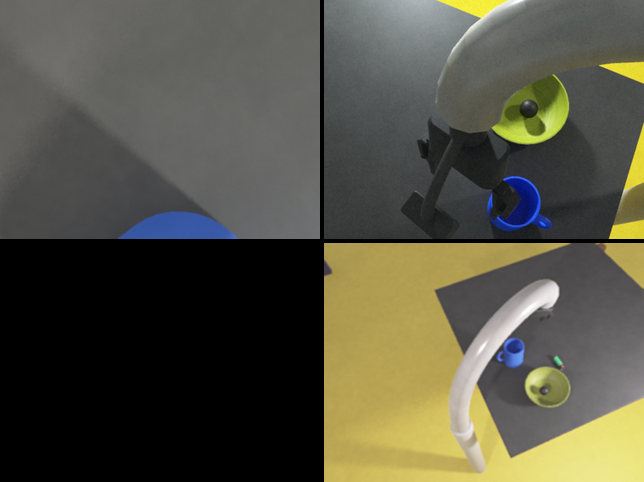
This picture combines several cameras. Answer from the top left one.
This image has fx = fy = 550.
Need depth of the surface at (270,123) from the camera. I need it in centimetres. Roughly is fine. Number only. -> 28
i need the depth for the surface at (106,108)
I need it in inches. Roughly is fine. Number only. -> 12
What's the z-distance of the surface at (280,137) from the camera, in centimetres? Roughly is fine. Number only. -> 28
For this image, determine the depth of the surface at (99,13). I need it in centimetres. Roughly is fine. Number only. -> 30
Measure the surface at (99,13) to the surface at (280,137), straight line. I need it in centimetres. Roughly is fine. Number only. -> 12
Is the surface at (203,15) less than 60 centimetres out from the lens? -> yes
